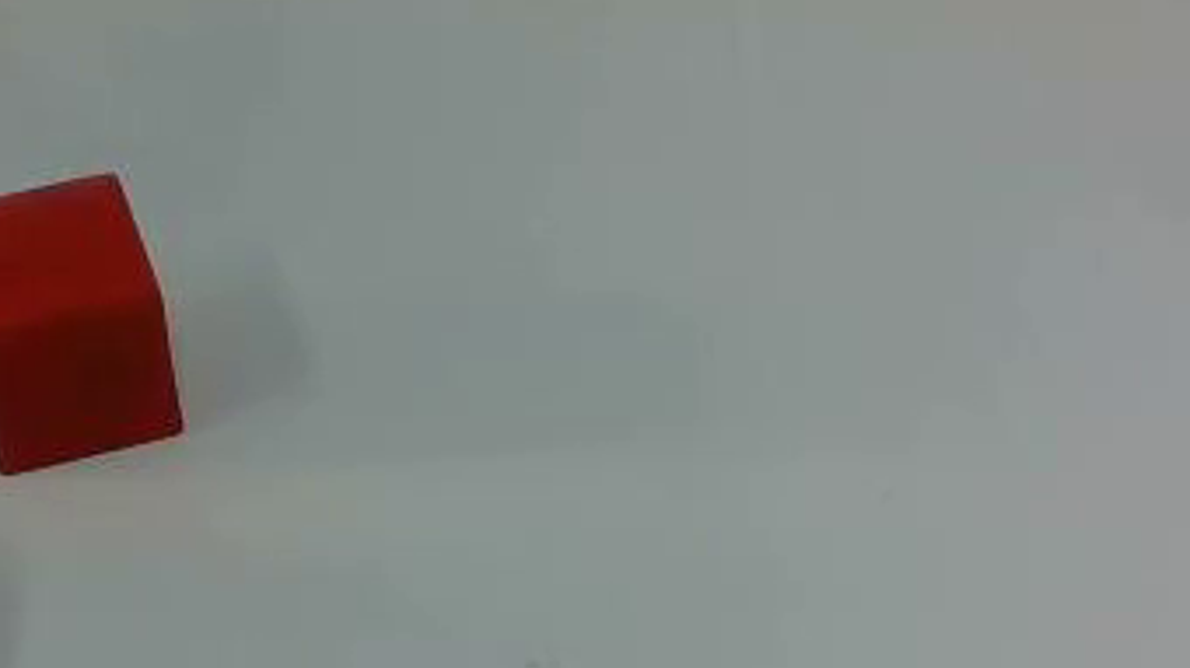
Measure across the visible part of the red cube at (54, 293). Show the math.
True size ≈ 6.8 cm
Opposite edges: (29, 190), (95, 455)
Apparent size = √((95 − 29)² + (455 − 190)²) = 273 px
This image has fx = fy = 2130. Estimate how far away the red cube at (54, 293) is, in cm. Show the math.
Distance = focal length × true size ÷ apparent size = 2130 × 6.8 ÷ 273 = 53.1 cm
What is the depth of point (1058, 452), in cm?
53.5
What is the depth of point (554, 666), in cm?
49.7
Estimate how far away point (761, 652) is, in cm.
49.8
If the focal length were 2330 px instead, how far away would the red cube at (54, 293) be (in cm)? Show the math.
Distance = focal length × true size ÷ apparent size = 2330 × 6.8 ÷ 273 = 58.0 cm
